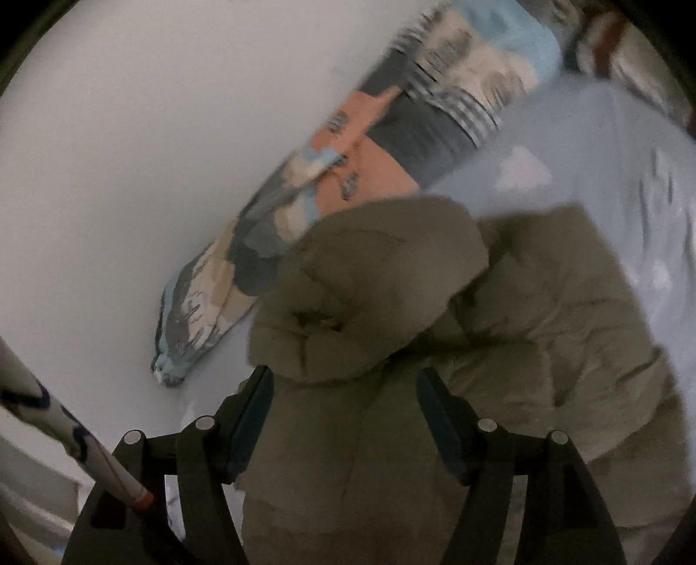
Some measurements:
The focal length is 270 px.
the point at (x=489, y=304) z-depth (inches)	7.0
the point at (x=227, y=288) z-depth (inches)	23.2
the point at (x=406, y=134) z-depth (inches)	13.8
